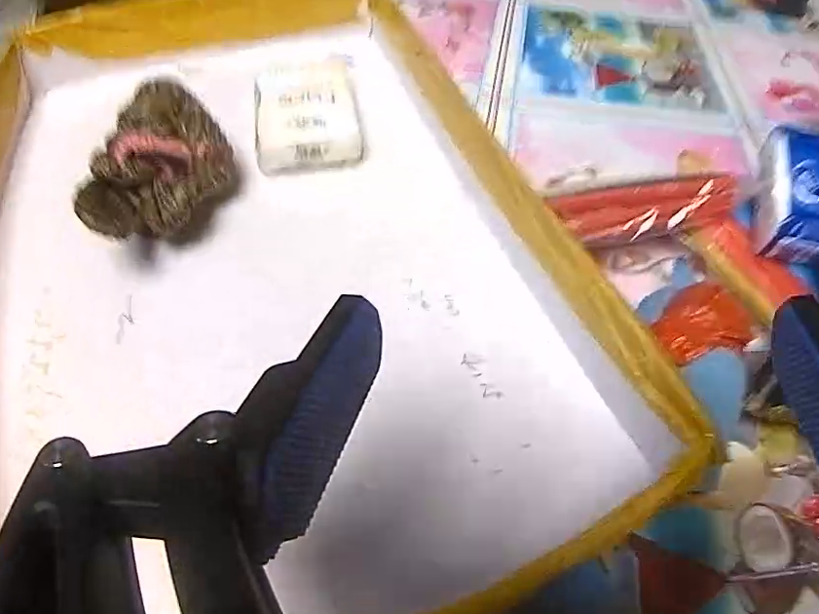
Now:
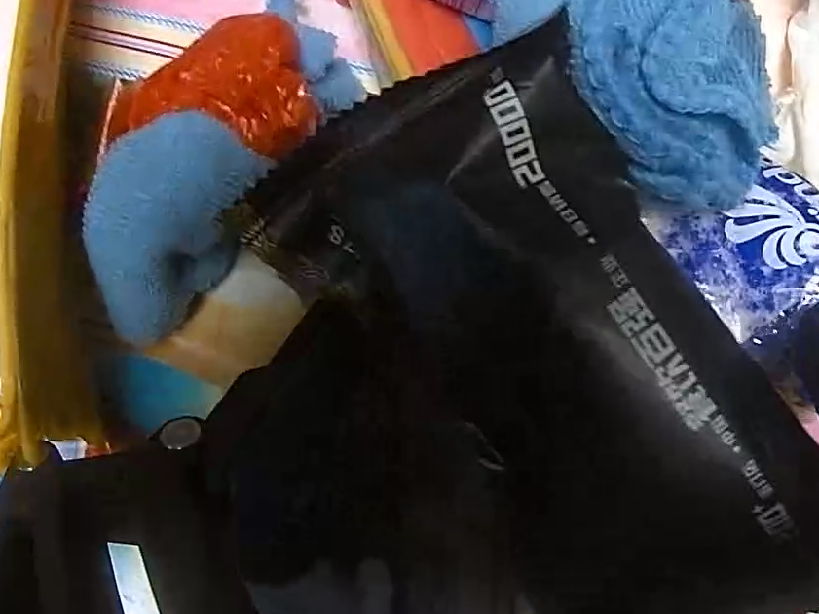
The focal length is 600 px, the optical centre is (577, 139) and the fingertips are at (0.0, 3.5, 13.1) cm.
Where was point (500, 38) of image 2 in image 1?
out of view
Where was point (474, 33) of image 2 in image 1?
[796, 272]
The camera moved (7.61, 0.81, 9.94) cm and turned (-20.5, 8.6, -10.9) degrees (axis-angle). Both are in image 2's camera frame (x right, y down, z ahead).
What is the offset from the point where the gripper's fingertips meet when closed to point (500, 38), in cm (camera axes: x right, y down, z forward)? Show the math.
Match in image 1: out of view, so can't triangulate
Depth ≈ 11.7 cm
Right of the camera = (x - centre x) · depth / focal length = (500 - 577) · 11.7 / 600 = -1.5 cm
Down from the camera = (y - centre y) · depth / focal length = (38 - 139) · 11.7 / 600 = -2.0 cm
Offset = (right, down, depth) - fingertips = (-1.5, -2.0, 11.7) - (0.0, 3.5, 13.1) = (-1.5, -5.5, -1.4) cm
Between the fingers? no
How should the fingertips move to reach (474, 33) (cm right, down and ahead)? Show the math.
Match in image 1: (796, 272)
Lens distortion: too large to triangulate
Depth ≈ 14.7 cm
Right of the camera = (x - centre x) · depth / focal length = (474 - 577) · 14.7 / 600 = -2.5 cm
Down from the camera = (y - centre y) · depth / focal length = (33 - 139) · 14.7 / 600 = -2.6 cm
Offset = (right, down, depth) - fingertips = (-2.5, -2.6, 14.7) - (0.0, 3.5, 13.1) = (-2.5, -6.1, 1.6) cm
Between the fingers? no
